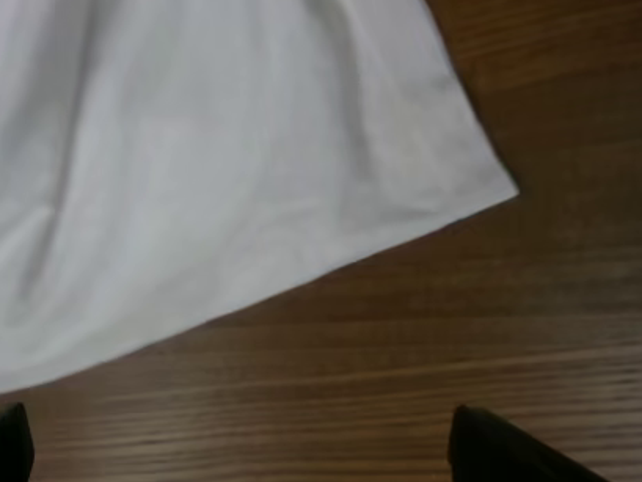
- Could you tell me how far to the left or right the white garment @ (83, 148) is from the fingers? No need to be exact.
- Just about 9 cm to the left.
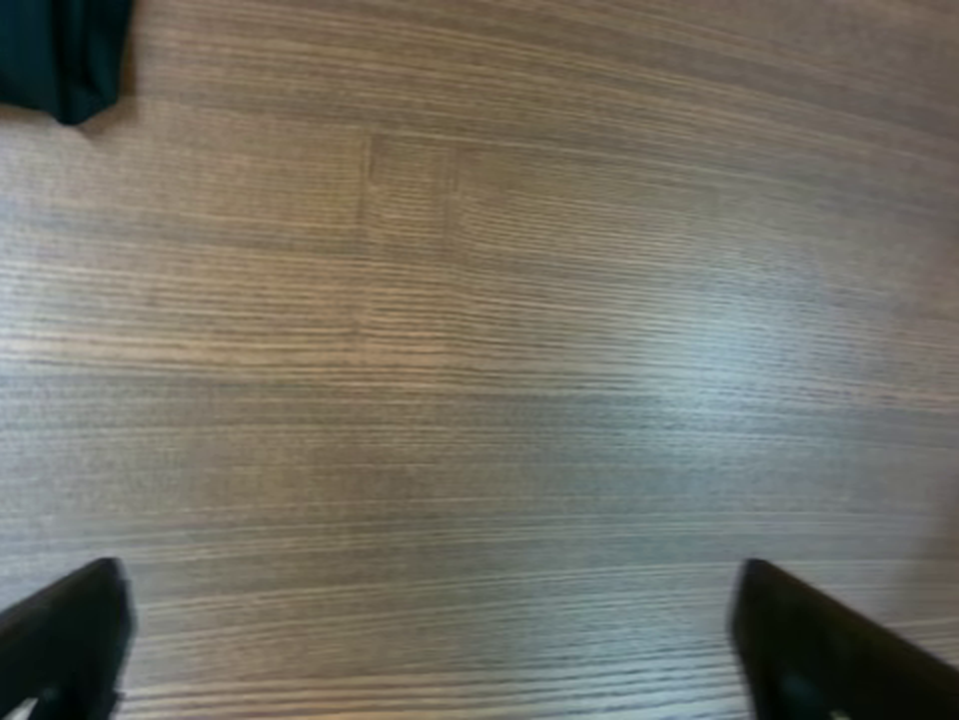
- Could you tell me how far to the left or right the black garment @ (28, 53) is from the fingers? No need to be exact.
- Just about 12 cm to the left.
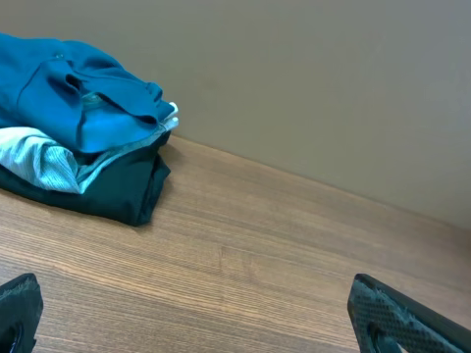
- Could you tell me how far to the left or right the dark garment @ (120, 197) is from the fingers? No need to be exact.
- Just about 9 cm to the left.
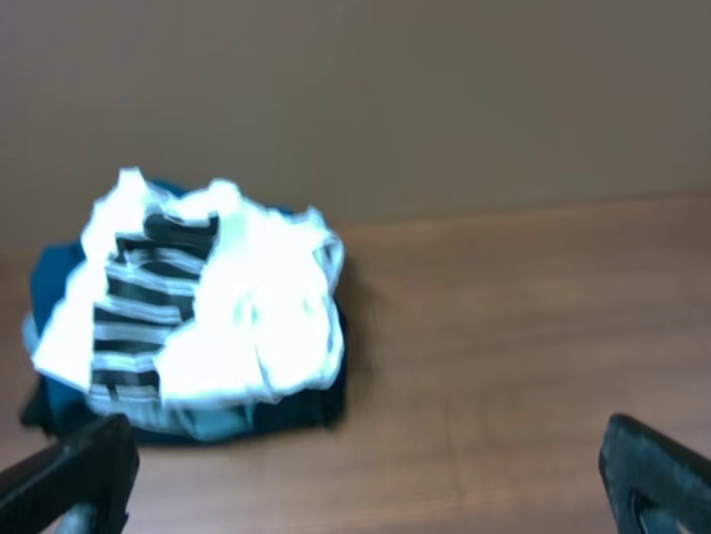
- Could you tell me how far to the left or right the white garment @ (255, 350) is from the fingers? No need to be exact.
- Just about 10 cm to the left.
